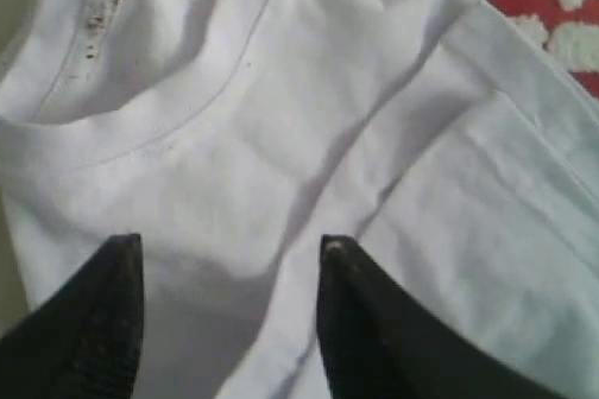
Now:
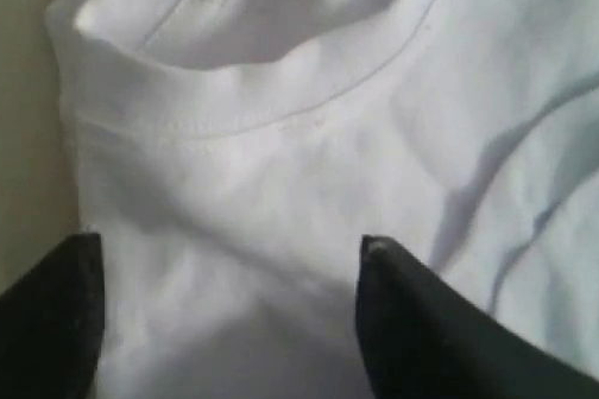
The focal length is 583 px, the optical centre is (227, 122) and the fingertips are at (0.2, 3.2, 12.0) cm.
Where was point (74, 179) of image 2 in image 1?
[7, 214]
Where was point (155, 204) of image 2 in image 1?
[57, 221]
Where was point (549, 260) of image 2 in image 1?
[395, 224]
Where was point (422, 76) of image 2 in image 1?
[255, 100]
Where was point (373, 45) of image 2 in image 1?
[197, 86]
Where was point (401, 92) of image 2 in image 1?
[240, 114]
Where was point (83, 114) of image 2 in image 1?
out of view
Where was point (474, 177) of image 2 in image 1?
[322, 169]
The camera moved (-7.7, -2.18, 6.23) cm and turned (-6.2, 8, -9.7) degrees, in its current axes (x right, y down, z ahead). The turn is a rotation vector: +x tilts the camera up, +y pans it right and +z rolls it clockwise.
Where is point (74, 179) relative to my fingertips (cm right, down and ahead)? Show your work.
In image 1: (7, 214)
Lens distortion: small
Corrected for the turn = (7, 214) rotated by (6.2, -8, 9.7) degrees = (-97, 107)
Parallax in x = -97 − 74 = -171 px
Pixels from centre = -97 − 227 = -324 px
Depth = (focal length × move right − pixels from centre × move ahead) / parallax = (583 × (-7.7) − (-324) × 6.23) / (-171) = (-4489.1 − (-2018.52)) / (-171) = -2470.58 / (-171) = 14.4 cm
Right of the camera = (x − centre x) × depth / focal length = (74 − 227) × 14.4 / 583 = -3.8 cm
Down from the camera = (y − centre y) × depth / focal length = (179 − 122) × 14.4 / 583 = 1.4 cm
From the fingertips = (right, down, depth) − fingertips = (-3.8, 1.4, 14.4) − (0.2, 3.2, 12.0) = (-4.0, -1.8, 2.4) cm
Between the fingers? no
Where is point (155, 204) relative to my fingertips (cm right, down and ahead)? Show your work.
In image 1: (57, 221)
Lens distortion: small
Corrected for the turn = (57, 221) rotated by (6.2, -8, 9.7) degrees = (-43, 123)
Parallax in x = -43 − 155 = -198 px
Pixels from centre = -43 − 227 = -270 px
Depth = (focal length × move right − pixels from centre × move ahead) / parallax = (583 × (-7.7) − (-270) × 6.23) / (-198) = (-4489.1 − (-1682.1)) / (-198) = -2807 / (-198) = 14.2 cm
Right of the camera = (x − centre x) × depth / focal length = (155 − 227) × 14.2 / 583 = -1.8 cm
Down from the camera = (y − centre y) × depth / focal length = (204 − 122) × 14.2 / 583 = 2.0 cm
From the fingertips = (right, down, depth) − fingertips = (-1.8, 2.0, 14.2) − (0.2, 3.2, 12.0) = (-2.0, -1.2, 2.2) cm
Between the fingers? no
